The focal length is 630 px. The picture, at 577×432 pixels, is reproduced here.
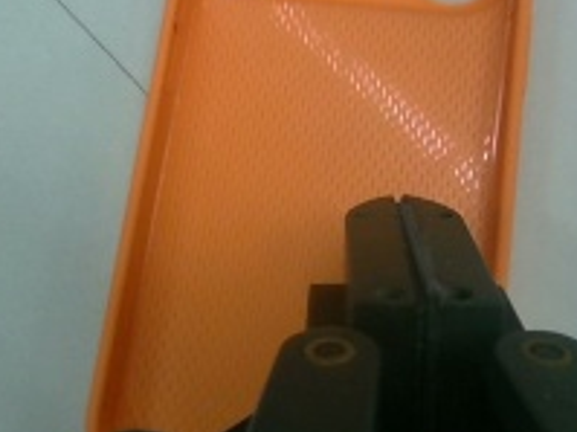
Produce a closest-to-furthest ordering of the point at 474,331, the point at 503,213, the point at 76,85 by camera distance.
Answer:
the point at 474,331 < the point at 503,213 < the point at 76,85

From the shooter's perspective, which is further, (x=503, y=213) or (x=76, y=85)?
(x=76, y=85)

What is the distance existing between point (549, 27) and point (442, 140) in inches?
1.40

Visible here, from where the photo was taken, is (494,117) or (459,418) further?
(494,117)

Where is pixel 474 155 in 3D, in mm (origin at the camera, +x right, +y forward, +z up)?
(39, 129, 13)

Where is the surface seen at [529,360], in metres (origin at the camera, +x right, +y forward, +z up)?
(0.027, 0.069, -0.016)

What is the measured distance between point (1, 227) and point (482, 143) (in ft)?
0.344

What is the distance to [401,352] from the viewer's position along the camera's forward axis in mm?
77

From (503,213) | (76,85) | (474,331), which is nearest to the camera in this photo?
(474,331)

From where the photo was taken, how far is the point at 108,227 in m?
0.138

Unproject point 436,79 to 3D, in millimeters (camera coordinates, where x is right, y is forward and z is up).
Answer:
(32, 133, 29)

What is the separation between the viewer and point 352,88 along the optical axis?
0.443 ft

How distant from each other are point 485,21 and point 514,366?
0.091 meters

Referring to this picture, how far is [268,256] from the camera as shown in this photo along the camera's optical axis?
13.0cm

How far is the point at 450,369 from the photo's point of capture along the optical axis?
0.076 meters

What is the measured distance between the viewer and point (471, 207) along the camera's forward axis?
127 mm

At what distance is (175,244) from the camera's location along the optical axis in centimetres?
13.3

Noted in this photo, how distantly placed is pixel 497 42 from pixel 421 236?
6.2 cm

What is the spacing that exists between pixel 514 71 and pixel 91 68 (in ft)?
0.307

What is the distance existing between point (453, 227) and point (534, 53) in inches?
2.33

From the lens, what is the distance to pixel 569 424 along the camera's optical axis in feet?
0.190

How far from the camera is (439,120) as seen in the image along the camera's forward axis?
131 millimetres
